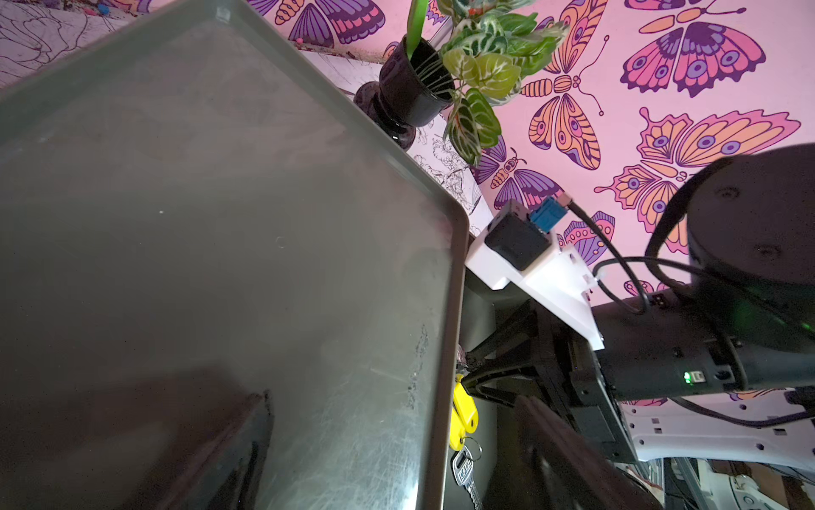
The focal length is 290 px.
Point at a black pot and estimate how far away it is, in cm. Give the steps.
Pixel: (397, 101)
Endpoints: (383, 65), (436, 115)
Apparent size = √((436 − 383)² + (115 − 65)²) = 73 px
Physical size ≈ 8.6 cm
Distance = focal length × physical size ÷ apparent size = 290 × 8.6 ÷ 73 = 34.2 cm
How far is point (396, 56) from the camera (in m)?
0.338
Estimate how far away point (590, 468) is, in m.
0.068
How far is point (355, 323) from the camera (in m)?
0.137
